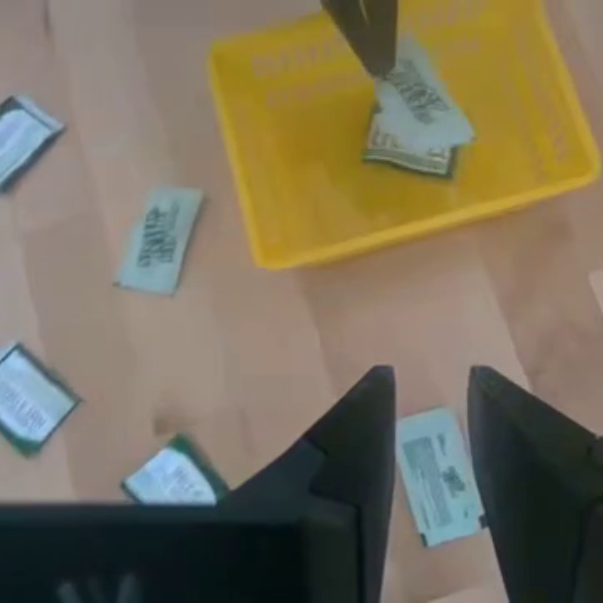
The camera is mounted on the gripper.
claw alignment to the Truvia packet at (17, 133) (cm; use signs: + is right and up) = [-21.3, +3.7]
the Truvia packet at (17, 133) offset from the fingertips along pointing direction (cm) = 22.3
